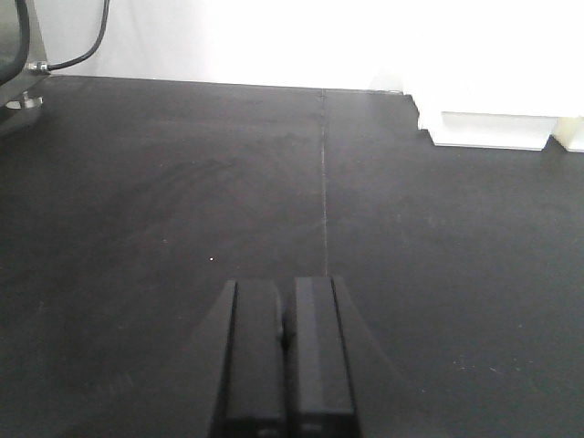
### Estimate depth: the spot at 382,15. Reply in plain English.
It's about 67.0 cm away.

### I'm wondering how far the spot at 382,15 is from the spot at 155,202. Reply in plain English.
Roughly 45.4 cm in a straight line.

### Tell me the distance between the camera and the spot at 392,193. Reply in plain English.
That's 45.9 cm.

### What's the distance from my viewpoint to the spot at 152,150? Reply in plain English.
Somewhere near 52.5 cm.

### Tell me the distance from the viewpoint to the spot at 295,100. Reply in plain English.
It's roughly 67.8 cm from the lens.

